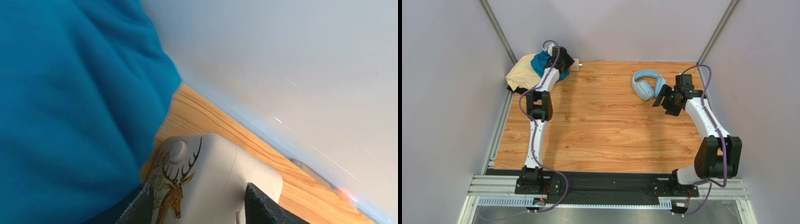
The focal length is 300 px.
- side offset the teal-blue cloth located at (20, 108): Left 6.3 cm
